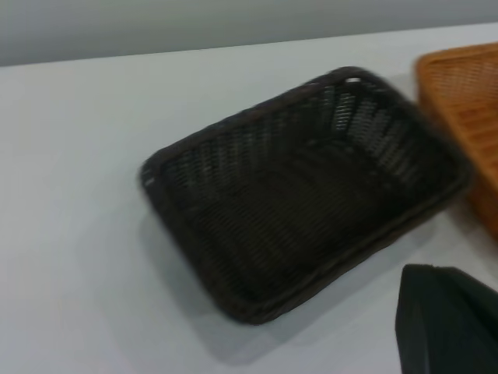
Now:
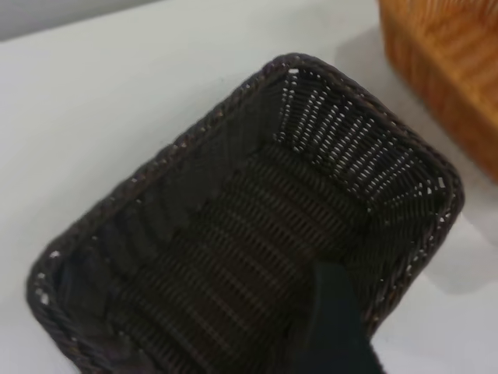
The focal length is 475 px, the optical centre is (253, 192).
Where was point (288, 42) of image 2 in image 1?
hidden
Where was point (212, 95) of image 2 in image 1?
hidden
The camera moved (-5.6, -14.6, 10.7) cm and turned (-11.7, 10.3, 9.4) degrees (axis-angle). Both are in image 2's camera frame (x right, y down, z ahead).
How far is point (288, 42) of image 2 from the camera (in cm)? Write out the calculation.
Same point in image 1: hidden, so can't triangulate
Depth ~ 60.3 cm
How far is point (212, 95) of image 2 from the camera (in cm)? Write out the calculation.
Same point in image 1: hidden, so can't triangulate
Depth ~ 54.3 cm
